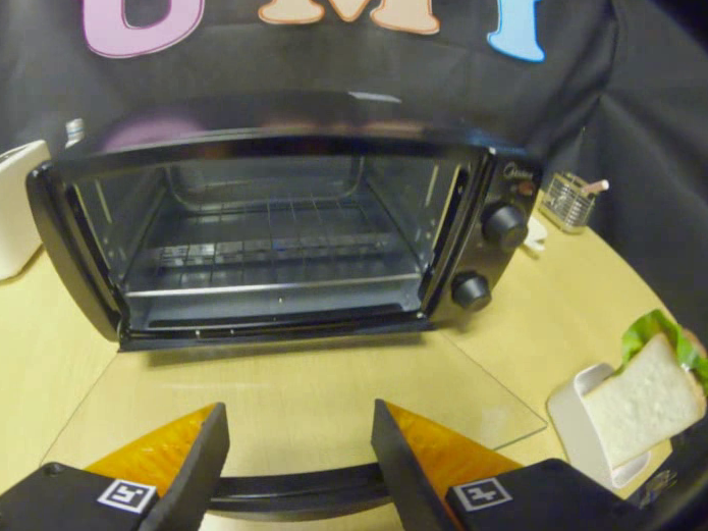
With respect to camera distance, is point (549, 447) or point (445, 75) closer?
point (549, 447)

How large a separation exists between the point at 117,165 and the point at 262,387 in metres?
0.214

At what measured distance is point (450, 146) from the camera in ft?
0.619

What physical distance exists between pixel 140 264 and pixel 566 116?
101.0cm

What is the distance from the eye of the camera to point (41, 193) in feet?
0.391

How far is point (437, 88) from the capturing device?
23.39 inches

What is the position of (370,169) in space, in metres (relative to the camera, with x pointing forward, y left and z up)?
(0.392, -0.022, 0.133)

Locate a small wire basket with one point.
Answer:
[567, 200]

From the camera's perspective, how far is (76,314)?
0.264 m

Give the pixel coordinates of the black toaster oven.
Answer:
(303, 235)

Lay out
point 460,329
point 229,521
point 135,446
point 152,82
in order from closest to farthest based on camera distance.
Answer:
point 135,446 < point 229,521 < point 460,329 < point 152,82

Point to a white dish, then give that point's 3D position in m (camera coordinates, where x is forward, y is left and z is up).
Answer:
(573, 424), at (0.202, -0.190, -0.145)

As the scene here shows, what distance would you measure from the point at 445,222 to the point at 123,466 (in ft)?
0.814

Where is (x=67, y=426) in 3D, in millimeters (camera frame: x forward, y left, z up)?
(165, 231, -153)

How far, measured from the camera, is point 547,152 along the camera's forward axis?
2.485ft

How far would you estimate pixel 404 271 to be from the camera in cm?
28.9

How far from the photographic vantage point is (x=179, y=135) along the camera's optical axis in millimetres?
148

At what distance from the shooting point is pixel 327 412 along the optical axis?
23.3 centimetres

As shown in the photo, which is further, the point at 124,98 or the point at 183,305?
the point at 124,98

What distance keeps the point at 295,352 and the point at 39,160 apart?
1.624 feet
